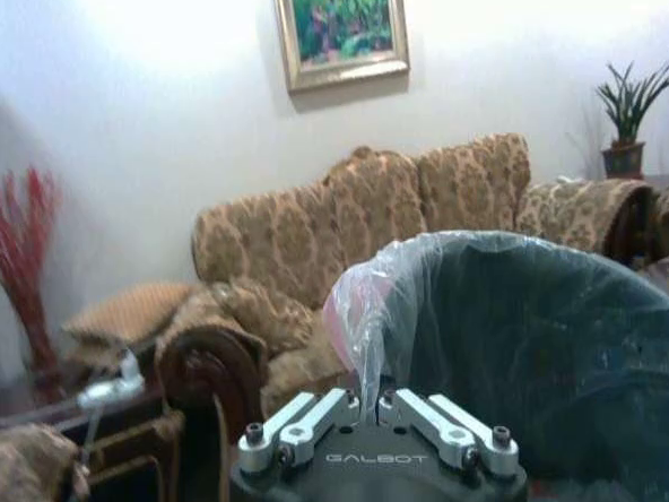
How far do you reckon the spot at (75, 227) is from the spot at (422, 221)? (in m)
approx. 1.89 metres

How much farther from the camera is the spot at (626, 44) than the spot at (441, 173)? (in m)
approx. 0.62 metres

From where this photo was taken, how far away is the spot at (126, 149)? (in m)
approx. 2.01 metres

